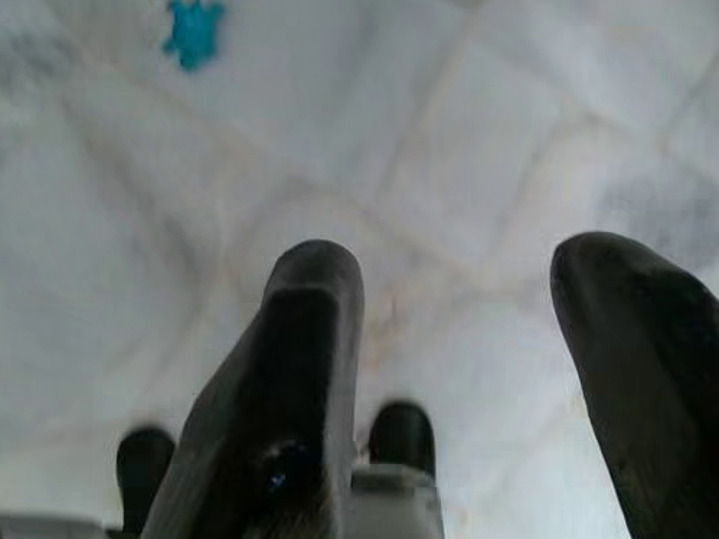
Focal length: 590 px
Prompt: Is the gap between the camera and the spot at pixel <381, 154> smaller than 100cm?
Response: yep

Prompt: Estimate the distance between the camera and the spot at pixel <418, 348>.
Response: 66.1cm or so.

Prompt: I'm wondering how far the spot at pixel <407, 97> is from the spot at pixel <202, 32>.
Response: Best guess: 25.7cm.

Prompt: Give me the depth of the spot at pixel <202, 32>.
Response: Somewhere near 70.2cm.

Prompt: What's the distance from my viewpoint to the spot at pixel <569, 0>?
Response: Its depth is about 70.2cm.

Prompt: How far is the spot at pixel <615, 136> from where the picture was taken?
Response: The spot at pixel <615, 136> sits about 68.0cm away.

